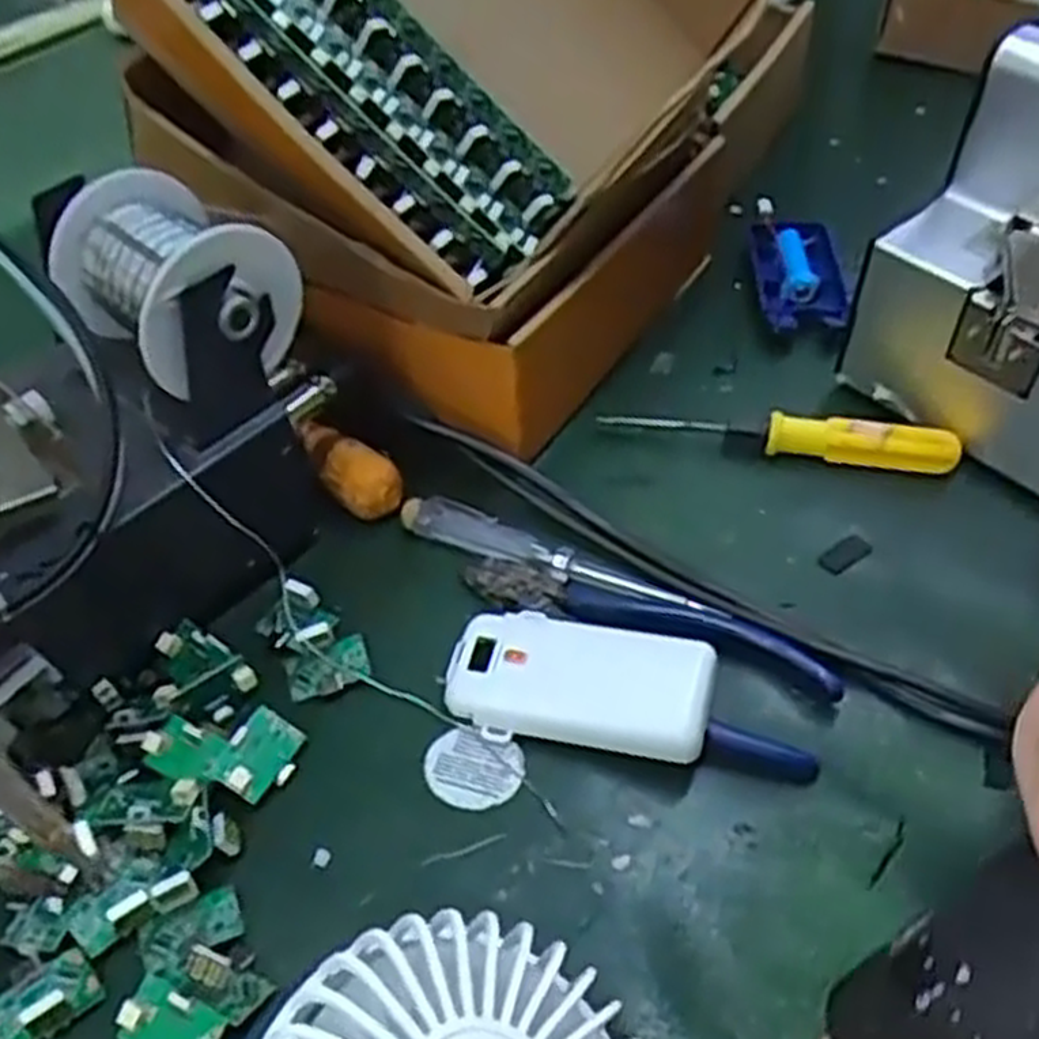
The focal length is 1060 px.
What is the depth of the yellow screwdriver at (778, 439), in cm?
47.2
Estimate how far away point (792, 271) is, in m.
0.55
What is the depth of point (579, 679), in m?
0.37
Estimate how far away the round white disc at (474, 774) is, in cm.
37.1
